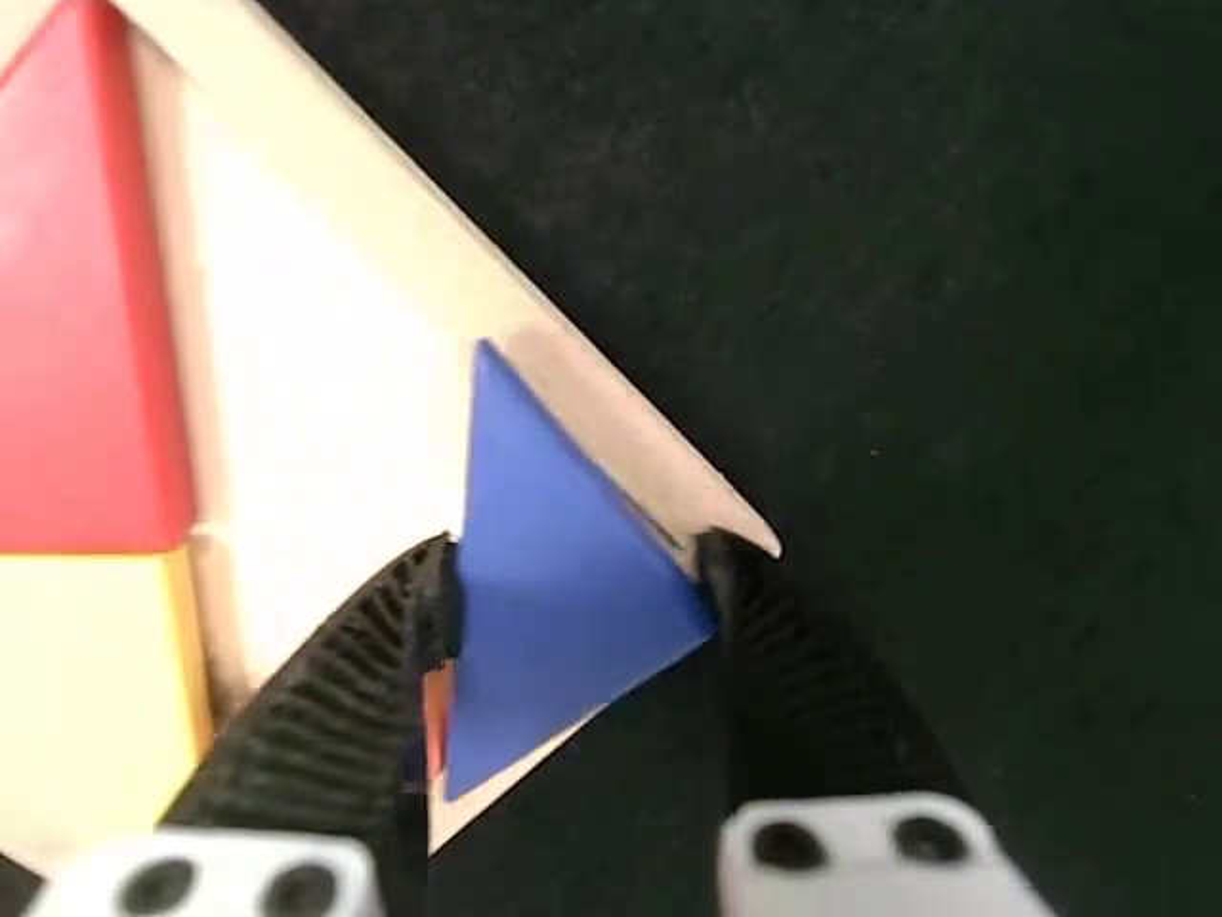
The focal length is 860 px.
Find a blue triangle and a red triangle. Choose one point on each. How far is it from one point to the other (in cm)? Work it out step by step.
Blue triangle: at (579, 602), depth ≈ 12.4 cm
Red triangle: at (96, 478), depth ≈ 12.1 cm
Offset in the image plane ≈ 6.9 cm
Depth offset = 12.4 - 12.1 = 0.3 cm
Distance = √(offset in the image plane² + depth offset²) = √(6.9² + 0.3²) = 6.9 cm
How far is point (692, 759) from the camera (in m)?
0.151
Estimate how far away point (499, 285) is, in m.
0.121
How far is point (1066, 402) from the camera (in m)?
0.132
